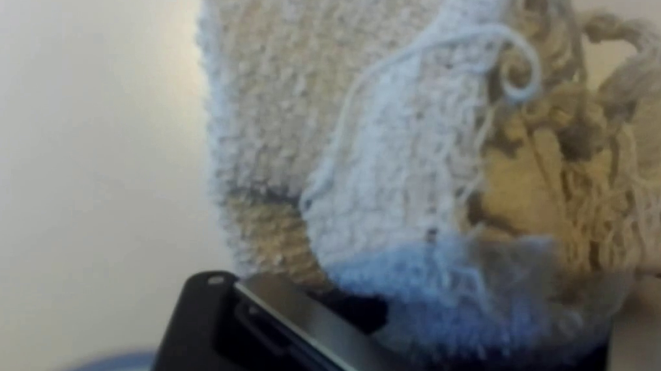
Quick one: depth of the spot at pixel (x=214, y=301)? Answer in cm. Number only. 10.2
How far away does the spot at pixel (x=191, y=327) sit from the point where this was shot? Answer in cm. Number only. 9.3
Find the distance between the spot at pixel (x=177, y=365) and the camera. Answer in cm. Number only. 8.4
